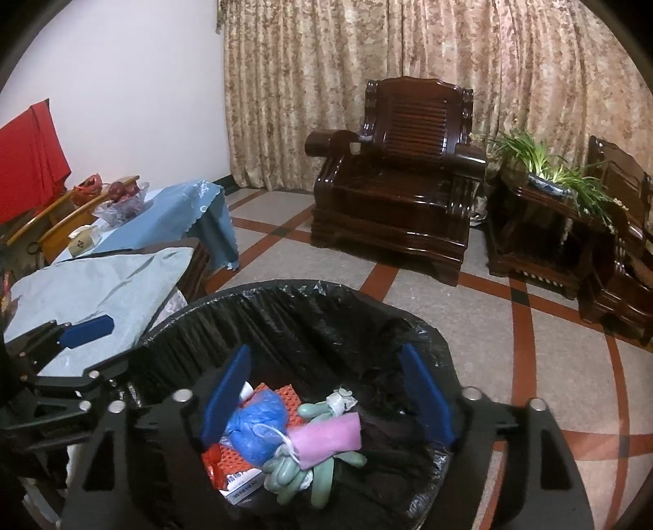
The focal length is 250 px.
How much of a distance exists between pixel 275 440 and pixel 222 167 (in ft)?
8.709

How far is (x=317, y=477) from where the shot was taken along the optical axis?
192 mm

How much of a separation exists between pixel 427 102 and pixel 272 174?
60.63 inches

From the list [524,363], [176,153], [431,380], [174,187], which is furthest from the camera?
[176,153]

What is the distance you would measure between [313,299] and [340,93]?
1.935 metres

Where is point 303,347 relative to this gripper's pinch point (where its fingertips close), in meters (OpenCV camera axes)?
(-0.032, 0.052, 0.186)

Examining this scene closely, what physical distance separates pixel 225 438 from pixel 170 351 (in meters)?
0.129

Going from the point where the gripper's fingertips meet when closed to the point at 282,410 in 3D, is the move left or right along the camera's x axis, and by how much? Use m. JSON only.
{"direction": "left", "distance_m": 0.053}

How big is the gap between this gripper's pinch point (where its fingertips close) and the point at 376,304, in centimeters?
13.7

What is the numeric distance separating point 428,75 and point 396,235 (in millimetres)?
1183

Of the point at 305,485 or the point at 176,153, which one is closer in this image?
the point at 305,485

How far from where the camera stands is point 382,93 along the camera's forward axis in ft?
4.146

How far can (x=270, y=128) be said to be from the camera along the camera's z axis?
1.939 meters

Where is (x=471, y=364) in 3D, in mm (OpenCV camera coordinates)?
(506, 301, 737)

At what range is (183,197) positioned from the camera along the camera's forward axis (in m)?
0.817

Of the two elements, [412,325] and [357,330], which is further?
[357,330]

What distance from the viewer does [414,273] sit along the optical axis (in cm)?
115.8

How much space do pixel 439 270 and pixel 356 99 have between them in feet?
4.541

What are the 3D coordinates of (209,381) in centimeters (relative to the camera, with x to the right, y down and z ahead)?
(-4.9, 4.4, 9.2)

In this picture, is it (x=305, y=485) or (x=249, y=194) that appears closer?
(x=305, y=485)

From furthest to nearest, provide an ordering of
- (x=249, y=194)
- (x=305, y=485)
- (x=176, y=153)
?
(x=249, y=194) > (x=176, y=153) > (x=305, y=485)

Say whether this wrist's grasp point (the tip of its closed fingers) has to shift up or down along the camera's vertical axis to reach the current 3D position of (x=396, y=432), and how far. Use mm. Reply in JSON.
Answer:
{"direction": "down", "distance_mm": 90}

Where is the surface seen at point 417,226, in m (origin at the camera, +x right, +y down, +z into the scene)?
(0.399, -0.229, 1.041)

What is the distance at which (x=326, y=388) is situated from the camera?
1.066 feet

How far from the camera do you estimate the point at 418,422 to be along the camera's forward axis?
0.155 meters

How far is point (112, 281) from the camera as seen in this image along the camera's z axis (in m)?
0.381

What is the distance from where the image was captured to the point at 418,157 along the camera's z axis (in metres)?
1.337
